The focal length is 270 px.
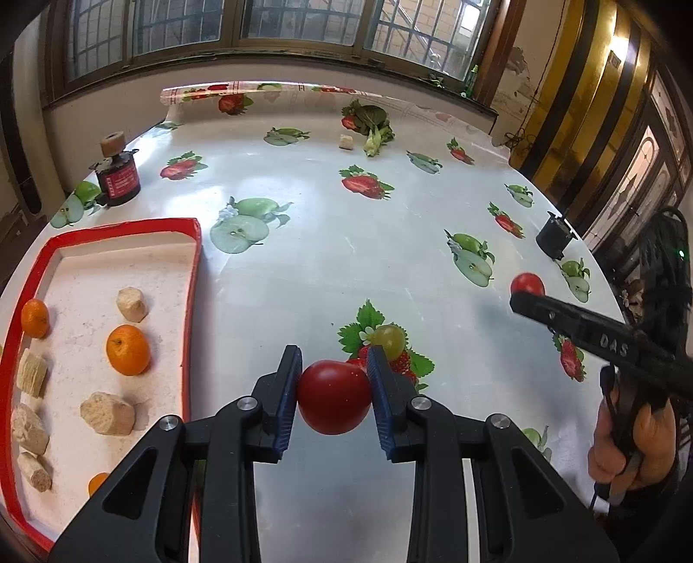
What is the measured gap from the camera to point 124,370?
0.433ft

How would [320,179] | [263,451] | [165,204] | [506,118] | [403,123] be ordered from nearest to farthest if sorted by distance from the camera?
[263,451] → [165,204] → [320,179] → [403,123] → [506,118]

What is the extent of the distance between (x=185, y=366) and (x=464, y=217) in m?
0.391

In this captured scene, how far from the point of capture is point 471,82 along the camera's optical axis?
0.935 metres

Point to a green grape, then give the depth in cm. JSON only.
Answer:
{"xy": [390, 340], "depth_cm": 18.6}

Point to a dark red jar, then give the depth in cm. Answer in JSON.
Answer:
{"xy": [118, 177], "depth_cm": 22.9}

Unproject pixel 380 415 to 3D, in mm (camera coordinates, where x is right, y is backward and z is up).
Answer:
(17, -84, -46)

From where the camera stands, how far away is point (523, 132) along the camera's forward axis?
1025mm

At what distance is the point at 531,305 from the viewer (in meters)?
0.164

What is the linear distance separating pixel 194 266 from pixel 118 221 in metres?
0.169

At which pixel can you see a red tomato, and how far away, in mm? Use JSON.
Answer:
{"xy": [335, 398], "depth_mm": 96}

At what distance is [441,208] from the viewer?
35.7 centimetres

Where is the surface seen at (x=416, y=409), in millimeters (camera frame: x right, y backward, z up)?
(26, -75, -40)

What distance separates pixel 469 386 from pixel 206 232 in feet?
0.937

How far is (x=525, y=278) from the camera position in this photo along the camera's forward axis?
0.180m

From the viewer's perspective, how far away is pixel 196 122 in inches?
16.68

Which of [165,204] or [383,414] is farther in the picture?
[165,204]

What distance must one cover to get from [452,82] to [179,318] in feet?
4.951

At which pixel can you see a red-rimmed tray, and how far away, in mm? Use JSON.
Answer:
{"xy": [190, 303], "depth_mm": 169}

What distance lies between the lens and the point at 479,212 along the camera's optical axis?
1.250 feet

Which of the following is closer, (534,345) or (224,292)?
(224,292)

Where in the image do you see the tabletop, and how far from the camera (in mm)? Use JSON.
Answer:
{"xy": [347, 243], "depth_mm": 270}
